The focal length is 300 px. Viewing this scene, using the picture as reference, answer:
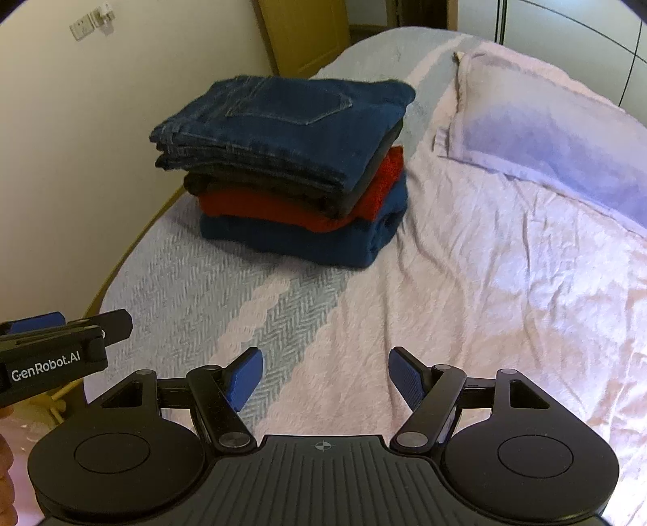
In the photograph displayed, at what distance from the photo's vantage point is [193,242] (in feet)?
1.504

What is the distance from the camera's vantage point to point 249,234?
41.7 centimetres

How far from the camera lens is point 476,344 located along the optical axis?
0.308 metres

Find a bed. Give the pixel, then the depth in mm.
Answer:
(464, 283), 345 mm

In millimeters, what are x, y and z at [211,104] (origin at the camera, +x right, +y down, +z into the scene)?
(-143, -233, 343)

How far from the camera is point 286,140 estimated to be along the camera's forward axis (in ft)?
0.892

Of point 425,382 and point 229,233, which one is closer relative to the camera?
point 425,382

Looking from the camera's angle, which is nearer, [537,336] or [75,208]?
[537,336]

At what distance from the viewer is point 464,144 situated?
435 millimetres

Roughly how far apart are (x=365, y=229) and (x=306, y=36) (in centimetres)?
172.2

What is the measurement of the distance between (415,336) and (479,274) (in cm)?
11.8

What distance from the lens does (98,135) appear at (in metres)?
0.895

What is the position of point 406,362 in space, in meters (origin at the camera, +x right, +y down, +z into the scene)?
(0.033, 0.031, 0.103)

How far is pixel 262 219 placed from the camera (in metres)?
0.390

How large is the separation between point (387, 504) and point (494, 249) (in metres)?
0.400

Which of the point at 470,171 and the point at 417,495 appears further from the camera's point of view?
the point at 470,171

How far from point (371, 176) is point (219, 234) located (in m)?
0.258

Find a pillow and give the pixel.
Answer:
(545, 134)

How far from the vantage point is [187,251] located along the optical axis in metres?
0.450
